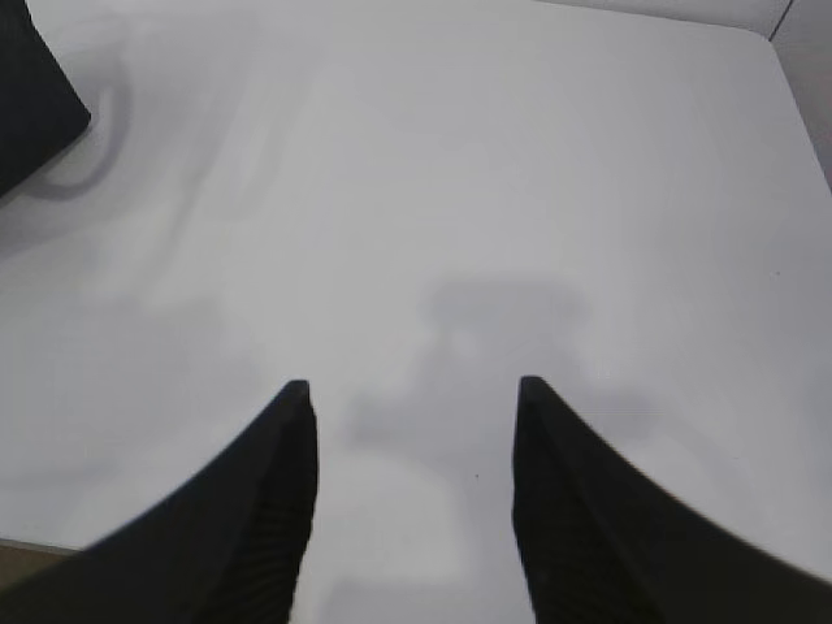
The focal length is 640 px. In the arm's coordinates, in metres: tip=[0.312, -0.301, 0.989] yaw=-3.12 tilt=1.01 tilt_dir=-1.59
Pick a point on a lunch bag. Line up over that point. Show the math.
Lunch bag: at (33, 91)
Spot straight below the gripper: (373, 602)
Gap right in the picture: about -0.242 m
Gap up in the picture: about 0.317 m
Picture right, in the arm's axes = (cos(yaw), sin(yaw)) = (cos(-3.12), sin(-3.12)) = (-1.000, -0.022)
Picture up, in the arm's axes = (-sin(yaw), cos(yaw)) = (0.022, -1.000)
Move = gap right * picture right + gap up * picture up = -0.242 * (-1.000, -0.022) + 0.317 * (0.022, -1.000) = (0.249, -0.312) m
Goal = tip + move = (0.312, -0.301) + (0.249, -0.312) = (0.561, -0.613) m
Length of the move = sqrt(0.249^2 + (-0.312)^2) = 0.399 m
Lined up before the move (within 0.02 m)? 0.399 >= 0.02, so no
